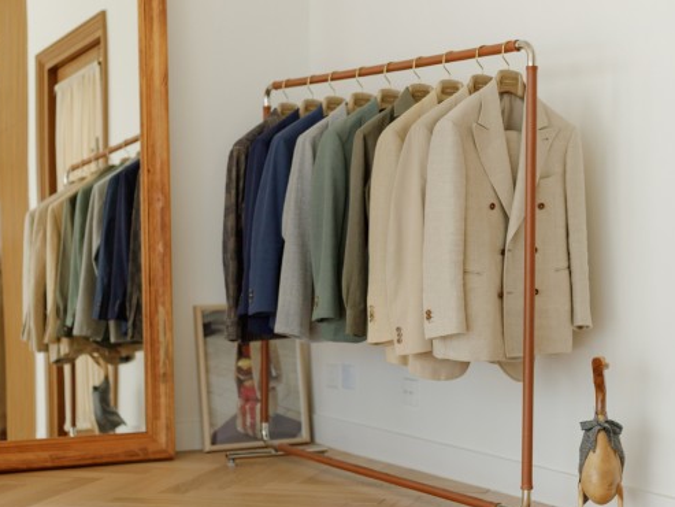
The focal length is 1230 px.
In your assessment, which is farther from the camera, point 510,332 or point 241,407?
point 241,407

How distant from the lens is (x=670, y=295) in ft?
11.4

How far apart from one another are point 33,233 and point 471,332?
183cm

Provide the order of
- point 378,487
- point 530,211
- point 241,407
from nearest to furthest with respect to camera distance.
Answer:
point 530,211, point 378,487, point 241,407

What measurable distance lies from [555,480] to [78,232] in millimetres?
1977

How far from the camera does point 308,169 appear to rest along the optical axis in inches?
167

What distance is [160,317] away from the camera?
15.9ft

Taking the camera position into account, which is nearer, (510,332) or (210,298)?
(510,332)

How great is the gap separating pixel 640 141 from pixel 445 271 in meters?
0.70

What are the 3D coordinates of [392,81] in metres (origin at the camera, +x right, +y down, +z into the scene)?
(0.21, -0.66, 4.71)

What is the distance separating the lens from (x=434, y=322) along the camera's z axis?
11.6 feet

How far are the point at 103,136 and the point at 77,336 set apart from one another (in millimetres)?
762

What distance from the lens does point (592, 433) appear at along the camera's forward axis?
11.3 feet

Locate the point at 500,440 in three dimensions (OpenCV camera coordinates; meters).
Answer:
(0.55, 0.63, 4.16)

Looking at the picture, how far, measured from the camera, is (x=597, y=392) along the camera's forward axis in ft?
11.3

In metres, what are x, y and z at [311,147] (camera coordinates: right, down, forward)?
(-0.09, -0.37, 4.25)

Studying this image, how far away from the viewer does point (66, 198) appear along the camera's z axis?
181 inches

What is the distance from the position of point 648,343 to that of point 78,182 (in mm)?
2212

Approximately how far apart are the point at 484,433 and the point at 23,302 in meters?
1.72

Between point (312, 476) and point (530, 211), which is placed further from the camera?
point (312, 476)

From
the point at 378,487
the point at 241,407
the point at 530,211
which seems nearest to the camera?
the point at 530,211

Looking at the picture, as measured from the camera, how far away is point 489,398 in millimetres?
4208

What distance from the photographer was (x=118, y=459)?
4.74m
